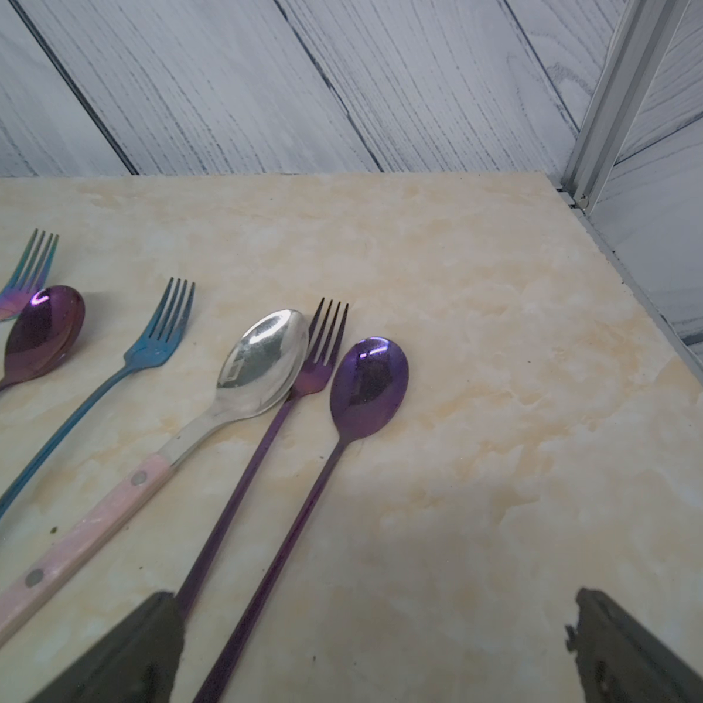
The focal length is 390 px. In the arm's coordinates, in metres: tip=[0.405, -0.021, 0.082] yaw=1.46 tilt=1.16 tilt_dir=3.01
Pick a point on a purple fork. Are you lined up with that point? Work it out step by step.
Purple fork: at (256, 470)
Spot straight below the gripper: (386, 634)
Error right in the image ~ -0.061 m
Error up in the image ~ 0.058 m
Image right, in the arm's axes = (cos(yaw), sin(yaw)) = (cos(1.46), sin(1.46)) = (0.111, 0.994)
Image up, in the arm's axes = (-sin(yaw), cos(yaw)) = (-0.994, 0.111)
Move = error right * image right + error up * image up = -0.061 * (0.111, 0.994) + 0.058 * (-0.994, 0.111) = (-0.064, -0.054) m
Goal = tip + move = (0.405, -0.021) + (-0.064, -0.054) = (0.341, -0.075) m
Length of the move = sqrt((-0.064)**2 + (-0.054)**2) = 0.084 m
Lined up (within 0.02 m)? 0.084 >= 0.02, so no
